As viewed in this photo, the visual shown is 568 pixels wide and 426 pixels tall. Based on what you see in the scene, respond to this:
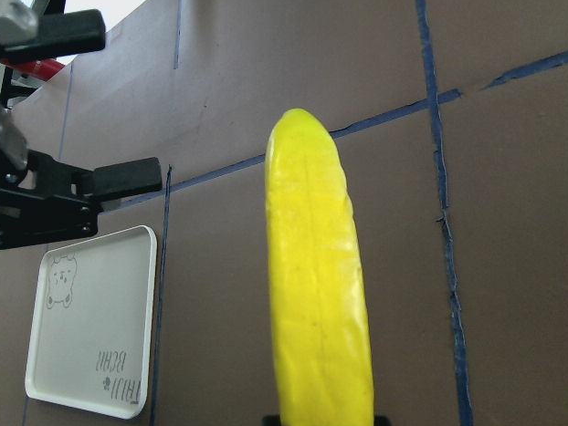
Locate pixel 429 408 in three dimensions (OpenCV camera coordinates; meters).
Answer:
(0.116, 0.156, 0.336)

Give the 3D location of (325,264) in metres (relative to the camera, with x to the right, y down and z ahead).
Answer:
(0.012, 0.015, 0.125)

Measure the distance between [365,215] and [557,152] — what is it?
0.538ft

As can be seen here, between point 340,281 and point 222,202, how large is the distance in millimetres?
436

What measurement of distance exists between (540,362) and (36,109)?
3.880ft

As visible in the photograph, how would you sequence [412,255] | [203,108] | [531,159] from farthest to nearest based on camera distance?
1. [203,108]
2. [412,255]
3. [531,159]

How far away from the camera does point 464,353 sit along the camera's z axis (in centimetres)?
32.8

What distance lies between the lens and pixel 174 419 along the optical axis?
0.522 meters

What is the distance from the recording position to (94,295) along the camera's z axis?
70.3 cm

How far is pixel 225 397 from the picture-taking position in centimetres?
47.7

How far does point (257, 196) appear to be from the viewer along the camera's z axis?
507 mm

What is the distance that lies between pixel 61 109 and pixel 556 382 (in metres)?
1.032

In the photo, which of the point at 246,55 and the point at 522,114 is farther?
the point at 246,55

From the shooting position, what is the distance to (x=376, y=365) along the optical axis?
371 millimetres

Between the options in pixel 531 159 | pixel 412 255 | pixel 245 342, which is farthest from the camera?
pixel 245 342

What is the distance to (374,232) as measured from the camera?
398 mm

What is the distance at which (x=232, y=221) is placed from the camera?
1.731ft

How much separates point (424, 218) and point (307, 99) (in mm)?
203

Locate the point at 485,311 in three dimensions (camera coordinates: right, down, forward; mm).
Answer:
(155, 76, 324)

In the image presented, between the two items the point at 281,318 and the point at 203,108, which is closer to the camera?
the point at 281,318

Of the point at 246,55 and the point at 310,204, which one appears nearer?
the point at 310,204

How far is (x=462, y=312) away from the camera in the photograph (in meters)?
0.335

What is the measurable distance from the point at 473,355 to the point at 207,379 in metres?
0.308
